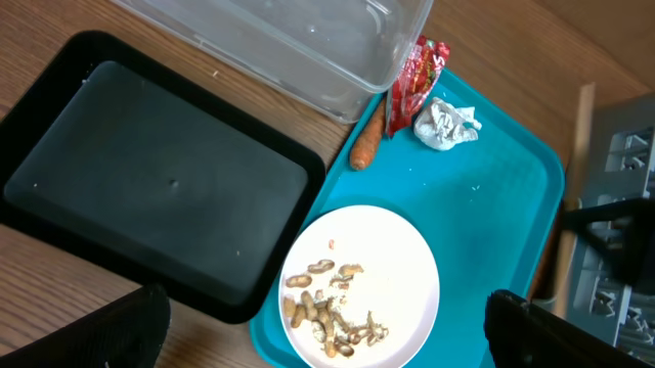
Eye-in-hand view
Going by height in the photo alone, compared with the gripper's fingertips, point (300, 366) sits lower.
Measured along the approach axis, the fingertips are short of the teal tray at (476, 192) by 322 millimeters.
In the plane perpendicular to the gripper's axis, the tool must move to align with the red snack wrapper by 103 millimeters to the right and 2 millimeters up.
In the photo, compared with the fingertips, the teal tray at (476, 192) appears higher.
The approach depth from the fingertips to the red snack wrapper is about 347 millimeters.
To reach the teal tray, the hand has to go right.
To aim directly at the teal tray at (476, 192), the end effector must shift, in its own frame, down.
